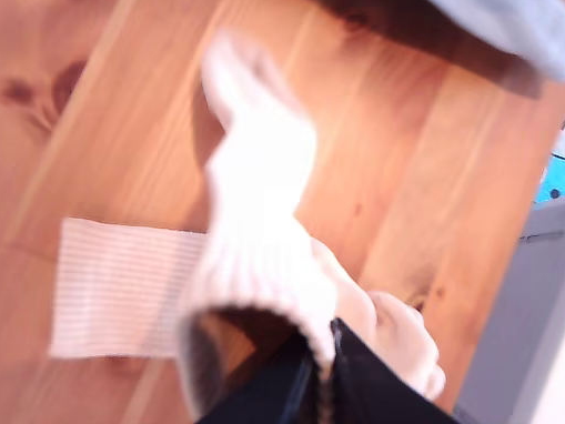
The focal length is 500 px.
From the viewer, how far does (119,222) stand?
0.907ft

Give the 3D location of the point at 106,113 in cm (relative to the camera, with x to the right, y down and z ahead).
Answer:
(-9.5, -5.3, 27.7)

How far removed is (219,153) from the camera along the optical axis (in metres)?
0.26

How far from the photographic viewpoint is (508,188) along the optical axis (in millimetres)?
311

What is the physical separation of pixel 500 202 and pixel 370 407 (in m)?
0.26

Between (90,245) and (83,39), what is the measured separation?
11.0 cm

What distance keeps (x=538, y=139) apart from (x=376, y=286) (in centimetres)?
14.2

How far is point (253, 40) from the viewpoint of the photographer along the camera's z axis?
29.1 cm

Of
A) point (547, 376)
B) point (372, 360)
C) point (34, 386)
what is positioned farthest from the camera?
point (547, 376)

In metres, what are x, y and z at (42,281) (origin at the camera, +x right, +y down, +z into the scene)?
(-0.125, 0.037, 0.270)

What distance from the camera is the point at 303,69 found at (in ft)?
0.97

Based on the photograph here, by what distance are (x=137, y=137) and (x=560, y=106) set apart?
262 mm

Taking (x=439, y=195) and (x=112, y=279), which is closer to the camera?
(x=112, y=279)

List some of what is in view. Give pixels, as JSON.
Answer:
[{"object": "beige sock", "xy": [260, 210]}]

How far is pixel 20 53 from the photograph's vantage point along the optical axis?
0.27m

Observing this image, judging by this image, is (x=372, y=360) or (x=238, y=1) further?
(x=238, y=1)

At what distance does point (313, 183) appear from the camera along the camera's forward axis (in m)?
0.29

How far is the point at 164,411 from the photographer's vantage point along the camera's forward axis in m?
0.28
